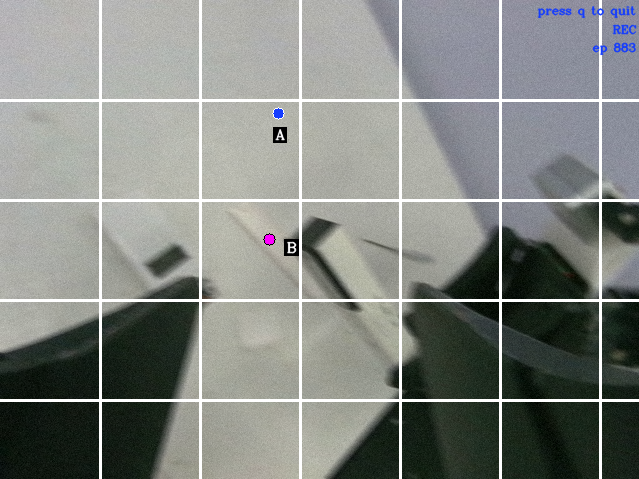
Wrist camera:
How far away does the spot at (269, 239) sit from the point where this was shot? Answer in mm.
451 millimeters.
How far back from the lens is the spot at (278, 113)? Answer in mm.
518 millimeters.
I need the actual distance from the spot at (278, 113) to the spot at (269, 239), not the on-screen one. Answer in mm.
181 millimeters.
